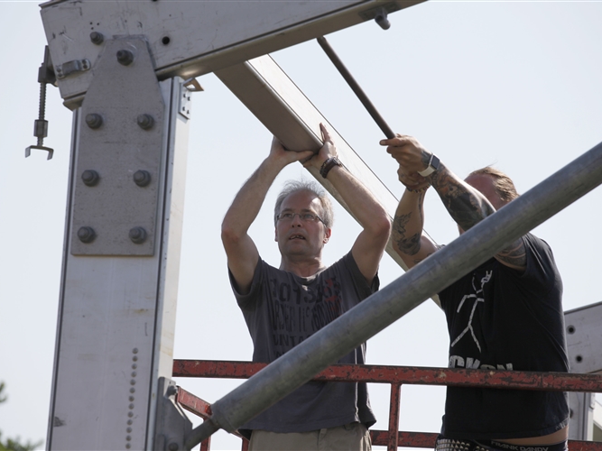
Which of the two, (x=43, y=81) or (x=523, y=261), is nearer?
(x=43, y=81)

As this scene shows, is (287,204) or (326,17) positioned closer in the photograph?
(326,17)

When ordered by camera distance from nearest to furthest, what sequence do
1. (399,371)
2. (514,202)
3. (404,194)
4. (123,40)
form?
(514,202) < (123,40) < (399,371) < (404,194)

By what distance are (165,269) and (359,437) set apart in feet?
9.36

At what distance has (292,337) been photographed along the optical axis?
772 centimetres

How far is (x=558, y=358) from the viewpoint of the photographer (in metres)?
6.61

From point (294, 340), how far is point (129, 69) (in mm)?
2869

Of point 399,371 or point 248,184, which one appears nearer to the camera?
point 399,371

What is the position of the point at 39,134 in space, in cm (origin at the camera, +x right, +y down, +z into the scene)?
(-84, -29, 546)

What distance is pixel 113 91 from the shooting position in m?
5.07

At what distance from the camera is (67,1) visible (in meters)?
5.21

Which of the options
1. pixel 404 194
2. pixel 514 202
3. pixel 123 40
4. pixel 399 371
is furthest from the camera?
pixel 404 194

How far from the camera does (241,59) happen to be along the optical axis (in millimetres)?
5124

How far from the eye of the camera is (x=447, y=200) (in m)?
6.61

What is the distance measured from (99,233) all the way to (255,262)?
309 centimetres

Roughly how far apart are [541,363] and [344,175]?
180cm

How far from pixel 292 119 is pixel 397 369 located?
1300 mm

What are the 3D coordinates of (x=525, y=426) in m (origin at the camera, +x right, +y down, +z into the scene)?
(0.83, 0.74, 6.24)

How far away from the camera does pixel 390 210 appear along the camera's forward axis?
31.1 ft

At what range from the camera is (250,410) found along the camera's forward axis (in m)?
4.40

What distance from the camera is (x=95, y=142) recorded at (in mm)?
5023

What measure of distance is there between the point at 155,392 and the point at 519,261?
2.18 metres

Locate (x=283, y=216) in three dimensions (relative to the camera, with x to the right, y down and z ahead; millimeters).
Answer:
(-88, -49, 8711)
